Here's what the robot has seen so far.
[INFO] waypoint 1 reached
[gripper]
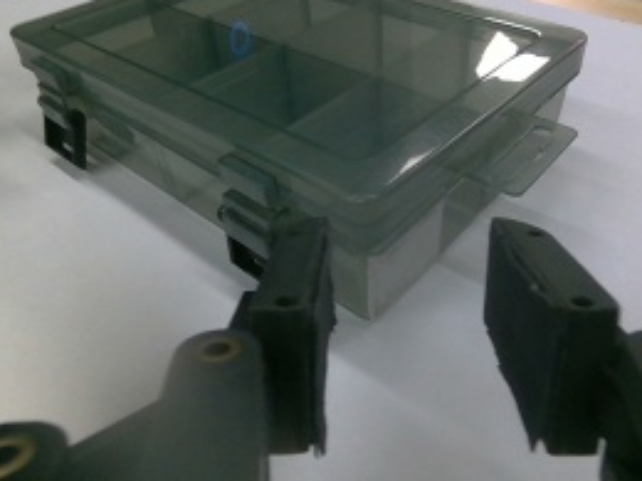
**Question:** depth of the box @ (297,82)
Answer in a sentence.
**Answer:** The box @ (297,82) is at a depth of 208 mm.

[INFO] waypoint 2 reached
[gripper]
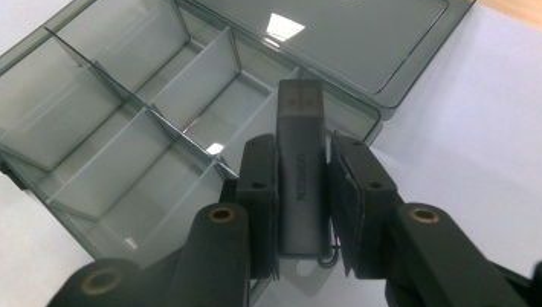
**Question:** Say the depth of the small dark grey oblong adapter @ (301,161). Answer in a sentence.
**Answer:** The estimated depth of the small dark grey oblong adapter @ (301,161) from the camera is 97 mm.

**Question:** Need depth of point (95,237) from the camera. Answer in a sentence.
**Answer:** The distance from the camera to point (95,237) comes out to 185 mm.

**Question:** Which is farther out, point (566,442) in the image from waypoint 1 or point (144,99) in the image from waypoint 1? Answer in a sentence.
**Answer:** When point (566,442) in the image from waypoint 1 and point (144,99) in the image from waypoint 1 are compared by camera distance, the farther is point (144,99) in the image from waypoint 1.

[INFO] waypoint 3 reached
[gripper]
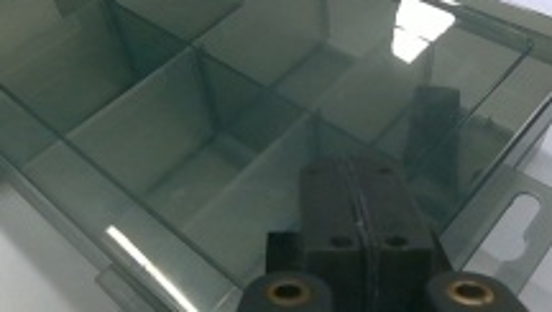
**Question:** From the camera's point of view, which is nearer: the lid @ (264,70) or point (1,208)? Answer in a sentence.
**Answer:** Between point (1,208) and the lid @ (264,70), the nearer to the camera turns out to be the lid @ (264,70).

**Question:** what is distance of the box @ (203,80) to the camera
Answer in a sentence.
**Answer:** The distance between the lens and the box @ (203,80) is 173 mm.

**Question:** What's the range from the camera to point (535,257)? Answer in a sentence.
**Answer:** In this image, the depth of point (535,257) is roughly 109 mm.

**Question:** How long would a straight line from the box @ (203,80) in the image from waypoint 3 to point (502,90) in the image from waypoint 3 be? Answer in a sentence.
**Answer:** The estimated distance from point (502,90) in the image from waypoint 3 to the box @ (203,80) in the image from waypoint 3 is 87 mm.

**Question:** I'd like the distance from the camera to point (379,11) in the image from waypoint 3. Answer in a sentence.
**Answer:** The depth of point (379,11) in the image from waypoint 3 is 182 mm.

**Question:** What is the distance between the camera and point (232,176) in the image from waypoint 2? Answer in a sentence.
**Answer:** Point (232,176) in the image from waypoint 2 has a depth from the camera of 153 mm.

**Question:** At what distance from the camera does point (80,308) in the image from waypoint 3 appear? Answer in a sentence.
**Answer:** Point (80,308) in the image from waypoint 3 appears at a camera distance of 169 mm.

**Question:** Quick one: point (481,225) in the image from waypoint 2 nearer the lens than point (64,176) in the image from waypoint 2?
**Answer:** Yes

